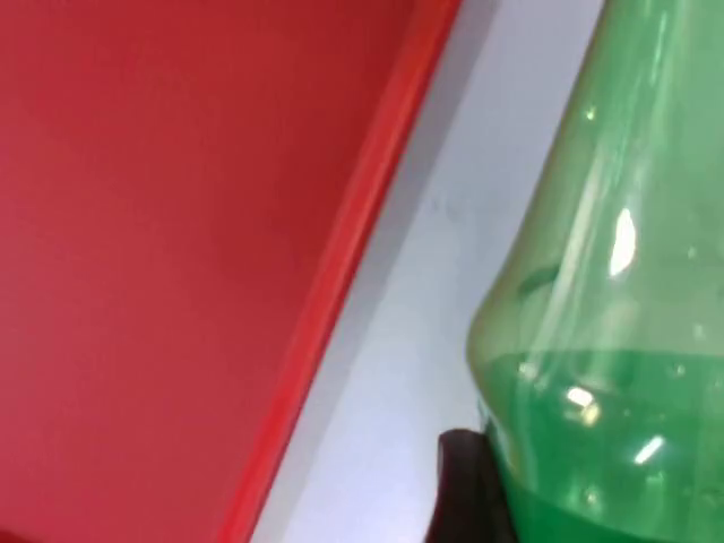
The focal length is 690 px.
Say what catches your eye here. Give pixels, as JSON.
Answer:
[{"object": "bottle", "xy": [598, 318]}]

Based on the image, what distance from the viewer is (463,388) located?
0.721 feet

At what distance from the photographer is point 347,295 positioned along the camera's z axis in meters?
0.215

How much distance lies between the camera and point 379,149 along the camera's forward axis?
209mm

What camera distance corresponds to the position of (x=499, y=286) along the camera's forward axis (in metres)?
0.218

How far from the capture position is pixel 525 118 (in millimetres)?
210

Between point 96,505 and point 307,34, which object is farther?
point 96,505

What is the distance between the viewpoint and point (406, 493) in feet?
0.735

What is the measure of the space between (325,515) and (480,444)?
0.131 m

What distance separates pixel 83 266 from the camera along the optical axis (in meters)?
0.219

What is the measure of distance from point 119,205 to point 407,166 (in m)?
0.090

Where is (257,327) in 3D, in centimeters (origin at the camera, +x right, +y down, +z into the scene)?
(-3.3, 1.2, 21.8)

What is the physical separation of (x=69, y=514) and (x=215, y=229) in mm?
106

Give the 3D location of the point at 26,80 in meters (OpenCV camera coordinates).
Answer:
(-0.102, -0.064, 0.213)

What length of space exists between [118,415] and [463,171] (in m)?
0.135

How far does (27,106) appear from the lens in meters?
0.214
